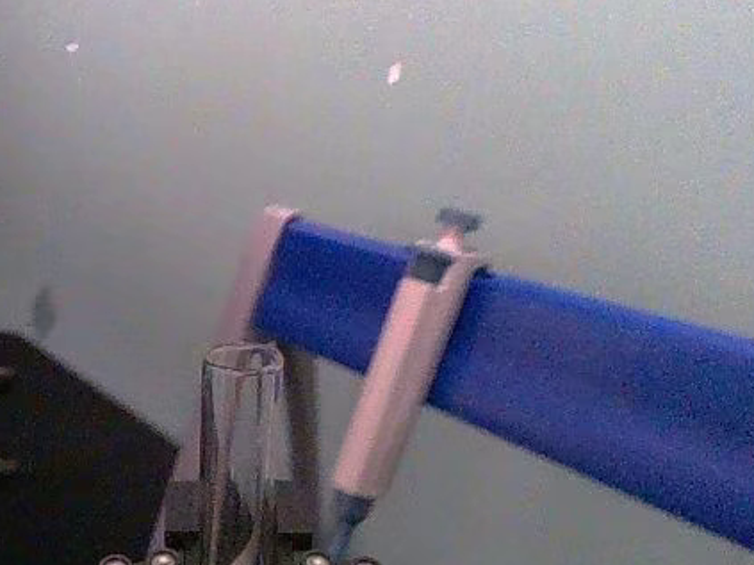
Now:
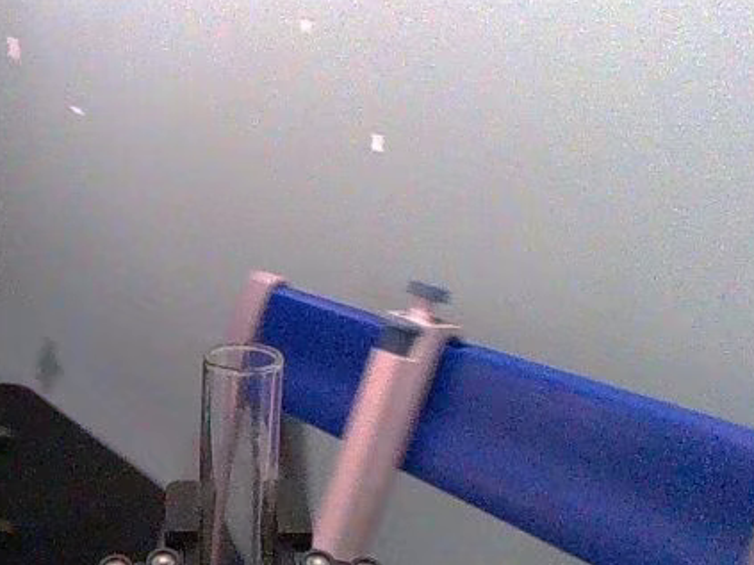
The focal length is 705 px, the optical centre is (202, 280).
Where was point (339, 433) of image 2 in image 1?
[361, 367]
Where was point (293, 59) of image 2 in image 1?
out of view
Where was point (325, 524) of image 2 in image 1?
[345, 463]
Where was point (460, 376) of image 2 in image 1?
[489, 307]
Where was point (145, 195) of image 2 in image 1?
[145, 134]
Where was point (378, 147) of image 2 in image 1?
[397, 76]
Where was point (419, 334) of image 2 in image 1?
[447, 263]
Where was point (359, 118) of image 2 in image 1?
[376, 47]
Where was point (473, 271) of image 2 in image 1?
[493, 207]
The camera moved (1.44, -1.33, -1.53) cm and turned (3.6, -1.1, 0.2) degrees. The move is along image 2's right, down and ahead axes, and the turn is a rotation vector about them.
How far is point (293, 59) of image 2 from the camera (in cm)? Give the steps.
In image 1: out of view, so can't triangulate
Depth ≈ 54.5 cm
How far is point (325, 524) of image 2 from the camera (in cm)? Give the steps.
In image 1: (345, 463)
Lens distortion: small
Without the rotation = (345, 463) rotated by (-3.6, 1.1, -0.2) degrees = (363, 511)
Parallax in x = 363 - 325 = 38 px
Pixels from centre = 363 - 202 = 161 px
Depth = (focal length × move right - pixels from centre × move ahead) / parallax = (705 × 1.44 - 161 × (-1.53)) / 38 = (1015.2 - (-246.33)) / 38 = 1261.53 / 38 = 33.2 cm
